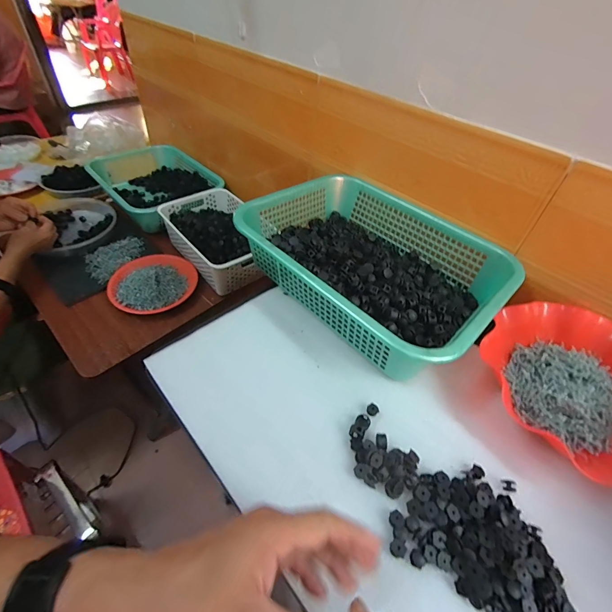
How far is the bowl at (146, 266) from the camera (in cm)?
81.0
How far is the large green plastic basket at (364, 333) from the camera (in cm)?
55.1
